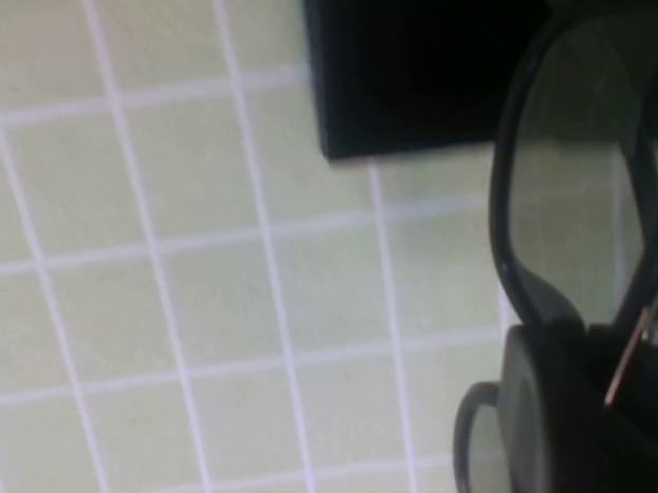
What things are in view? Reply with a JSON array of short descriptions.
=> ["pale greenish surface with a grid of white lines", "black straight-edged object", "dark looped frame", "dark gripper-like parts", "thin pinkish strip"]
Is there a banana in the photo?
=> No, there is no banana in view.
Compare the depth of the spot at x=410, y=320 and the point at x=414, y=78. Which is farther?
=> spot at x=410, y=320
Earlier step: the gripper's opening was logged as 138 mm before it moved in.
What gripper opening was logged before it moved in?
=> The logged gripper opening was 138 mm.
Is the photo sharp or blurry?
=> Somewhat blurry
